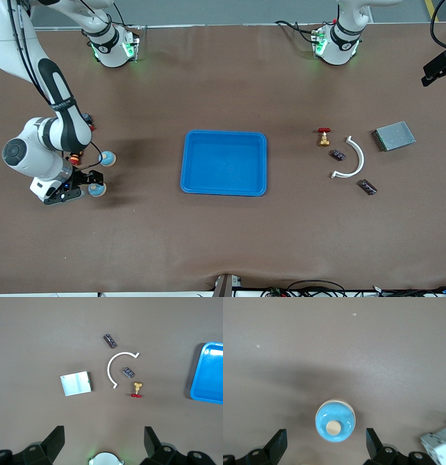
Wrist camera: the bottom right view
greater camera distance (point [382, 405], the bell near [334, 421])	point [382, 405]
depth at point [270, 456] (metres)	0.113
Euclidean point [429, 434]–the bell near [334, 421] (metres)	0.150
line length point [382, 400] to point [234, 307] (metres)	0.287
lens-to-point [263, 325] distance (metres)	0.221
